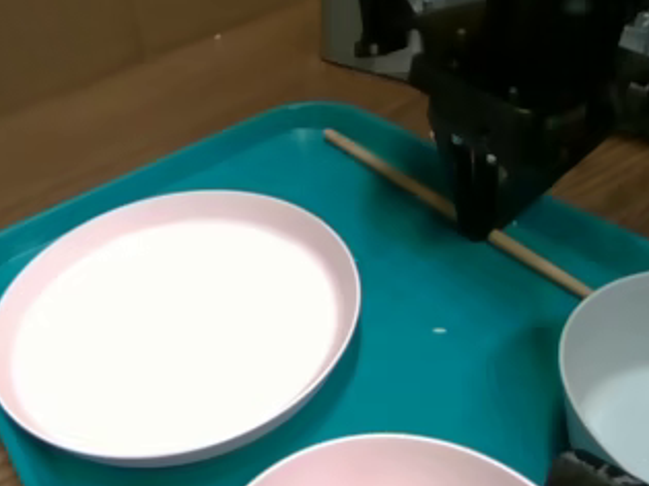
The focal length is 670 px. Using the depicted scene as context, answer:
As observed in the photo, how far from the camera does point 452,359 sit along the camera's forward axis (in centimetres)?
31.6

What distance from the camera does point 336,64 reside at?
1.950 ft

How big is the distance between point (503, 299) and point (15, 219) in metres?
0.314

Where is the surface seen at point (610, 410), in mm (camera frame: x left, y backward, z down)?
(-112, -285, 67)

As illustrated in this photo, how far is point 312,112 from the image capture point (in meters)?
0.494

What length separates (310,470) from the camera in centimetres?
22.2

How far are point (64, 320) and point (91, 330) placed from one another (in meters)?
0.018

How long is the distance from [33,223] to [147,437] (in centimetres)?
18.1

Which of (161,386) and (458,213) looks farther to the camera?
(458,213)

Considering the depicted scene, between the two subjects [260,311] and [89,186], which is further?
[89,186]

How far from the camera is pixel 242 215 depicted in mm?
389

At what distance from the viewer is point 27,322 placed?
1.079ft

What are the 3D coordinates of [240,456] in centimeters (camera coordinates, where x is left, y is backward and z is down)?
(3.6, -27.8, 8.9)

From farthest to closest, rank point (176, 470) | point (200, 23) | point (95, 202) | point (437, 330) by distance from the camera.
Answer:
point (200, 23) > point (95, 202) > point (437, 330) > point (176, 470)

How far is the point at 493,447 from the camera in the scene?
280 mm

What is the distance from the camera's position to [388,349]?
1.060 feet

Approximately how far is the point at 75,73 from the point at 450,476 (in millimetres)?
522

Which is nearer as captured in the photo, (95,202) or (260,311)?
(260,311)

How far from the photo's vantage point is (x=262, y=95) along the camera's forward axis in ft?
1.829

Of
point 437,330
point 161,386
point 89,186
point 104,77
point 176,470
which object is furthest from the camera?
point 104,77

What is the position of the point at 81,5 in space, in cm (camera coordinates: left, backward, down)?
(21.9, -57.8, -21.6)

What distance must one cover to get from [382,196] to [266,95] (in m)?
0.186

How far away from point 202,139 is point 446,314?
0.253m
